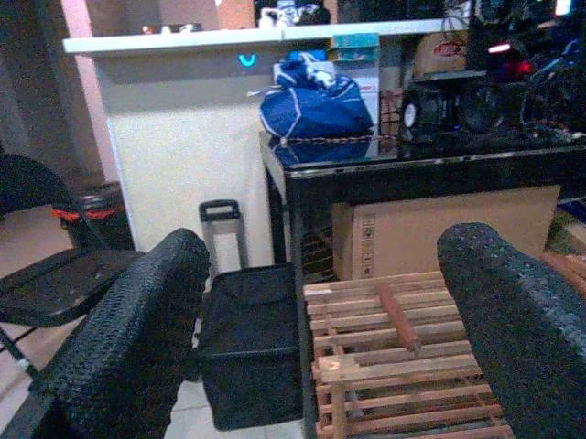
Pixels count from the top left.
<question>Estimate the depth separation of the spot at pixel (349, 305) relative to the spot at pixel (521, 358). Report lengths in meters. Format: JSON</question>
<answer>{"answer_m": 0.577}</answer>
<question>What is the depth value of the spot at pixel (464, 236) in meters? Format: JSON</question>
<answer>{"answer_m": 0.087}</answer>
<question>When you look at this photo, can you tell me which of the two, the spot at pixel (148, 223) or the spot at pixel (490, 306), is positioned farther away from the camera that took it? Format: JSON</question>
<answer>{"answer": "spot at pixel (148, 223)"}</answer>
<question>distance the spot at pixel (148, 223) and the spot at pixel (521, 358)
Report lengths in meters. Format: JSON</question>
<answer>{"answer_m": 1.387}</answer>
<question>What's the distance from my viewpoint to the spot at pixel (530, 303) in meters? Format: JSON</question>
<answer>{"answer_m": 0.062}</answer>
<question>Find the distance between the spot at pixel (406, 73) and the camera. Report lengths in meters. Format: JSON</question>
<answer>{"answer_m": 1.242}</answer>
